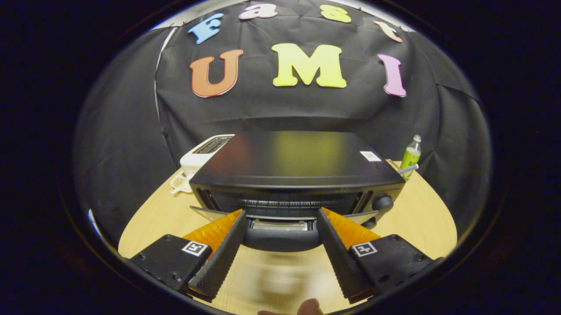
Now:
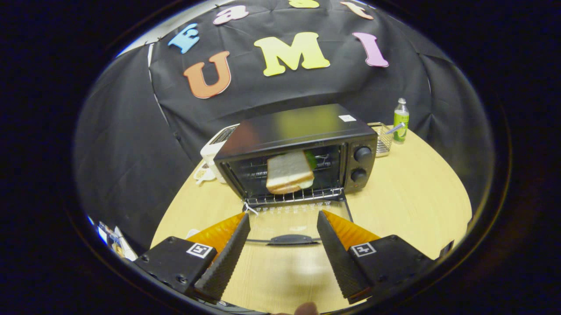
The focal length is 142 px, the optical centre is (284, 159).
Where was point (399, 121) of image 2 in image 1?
[408, 160]
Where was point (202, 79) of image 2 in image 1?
[206, 75]
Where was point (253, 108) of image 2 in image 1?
[251, 118]
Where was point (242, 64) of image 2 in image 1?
[252, 67]
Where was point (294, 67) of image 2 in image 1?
[307, 81]
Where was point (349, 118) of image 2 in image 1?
[373, 157]
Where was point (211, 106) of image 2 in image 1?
[207, 107]
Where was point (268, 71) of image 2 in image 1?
[278, 81]
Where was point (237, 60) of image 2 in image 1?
[248, 62]
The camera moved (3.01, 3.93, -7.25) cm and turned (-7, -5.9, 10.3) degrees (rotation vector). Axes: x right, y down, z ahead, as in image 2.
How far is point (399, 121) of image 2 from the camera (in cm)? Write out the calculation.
Same point in image 1: (408, 160)
Lens distortion: too large to triangulate
Depth by eye: about 34.8 cm
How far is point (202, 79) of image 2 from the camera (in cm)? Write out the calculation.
Same point in image 1: (206, 75)
Lens distortion: too large to triangulate
Depth by eye: about 55.3 cm
